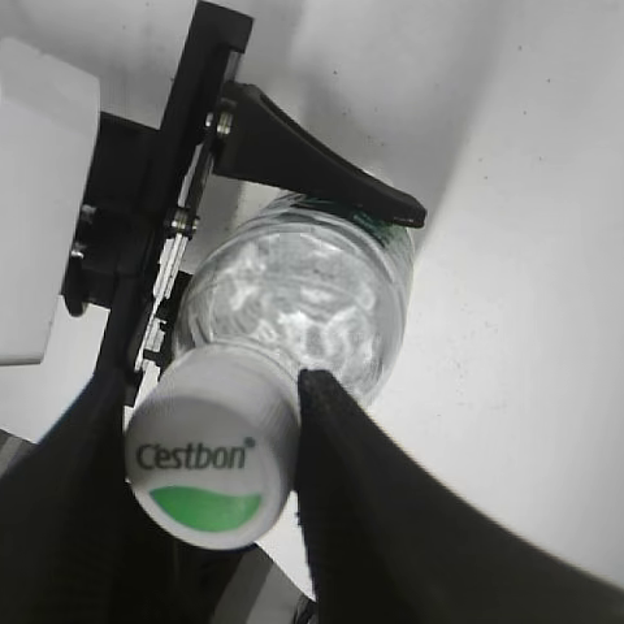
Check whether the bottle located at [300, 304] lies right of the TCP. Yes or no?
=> yes
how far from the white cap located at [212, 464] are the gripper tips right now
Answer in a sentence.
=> The white cap located at [212, 464] lies roughly 1.4 cm from the fingertips.
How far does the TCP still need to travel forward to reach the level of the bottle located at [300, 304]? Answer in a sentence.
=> Only counting the approach direction, the bottle located at [300, 304] is forward of the fingertip plane by 4.1 cm.
